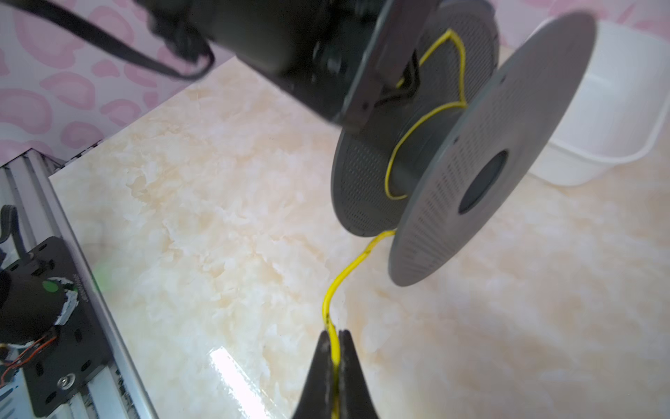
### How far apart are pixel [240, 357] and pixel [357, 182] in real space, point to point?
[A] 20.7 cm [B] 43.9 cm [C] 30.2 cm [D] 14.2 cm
A

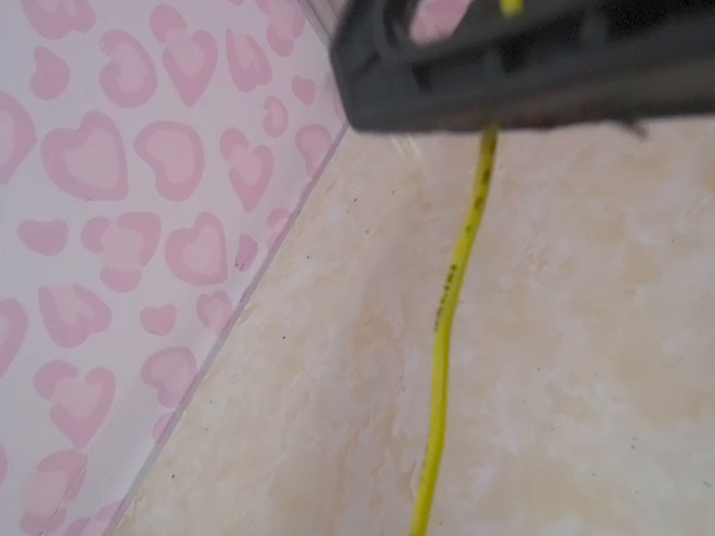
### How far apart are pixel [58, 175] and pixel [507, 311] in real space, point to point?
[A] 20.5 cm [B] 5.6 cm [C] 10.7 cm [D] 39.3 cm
D

